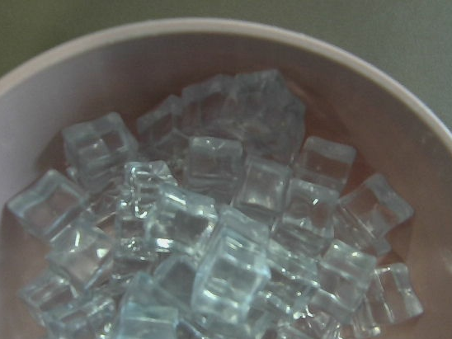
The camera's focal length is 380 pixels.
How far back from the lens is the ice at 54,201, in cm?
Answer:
~15.9 centimeters
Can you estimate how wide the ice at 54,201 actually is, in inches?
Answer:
~1.0 inches
